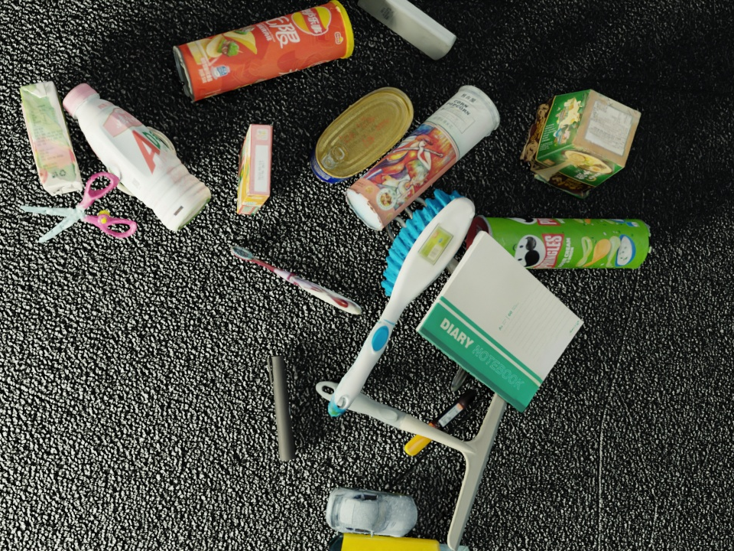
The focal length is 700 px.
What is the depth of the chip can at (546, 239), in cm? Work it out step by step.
Opposite edges: (465, 242), (650, 246)
Actual span across the view ≈ 24.7 cm
Span in the image = √((650 - 465)² + (246 - 242)²) = 185 px
Depth = focal length · actual span / span in the image = 700 · 24.7 / 185 = 93.5 cm
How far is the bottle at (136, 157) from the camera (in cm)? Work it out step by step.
Opposite edges: (77, 85), (190, 220)
Actual span across the view ≈ 20.7 cm
Span in the image = √((190 - 77)² + (220 - 85)²) = 176 px
Depth = focal length · actual span / span in the image = 700 · 20.7 / 176 = 82.3 cm
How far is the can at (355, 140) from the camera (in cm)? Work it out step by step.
Opposite edges: (316, 176), (407, 95)
Actual span across the view ≈ 15.6 cm
Span in the image = √((407 - 316)² + (176 - 95)²) = 122 px
Depth = focal length · actual span / span in the image = 700 · 15.6 / 122 = 89.5 cm
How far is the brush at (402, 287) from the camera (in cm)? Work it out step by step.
Opposite edges: (472, 202), (328, 413)
Actual span across the view ≈ 31.8 cm
Span in the image = √((472 - 328)² + (413 - 202)²) = 255 px
Depth = focal length · actual span / span in the image = 700 · 31.8 / 255 = 87.3 cm
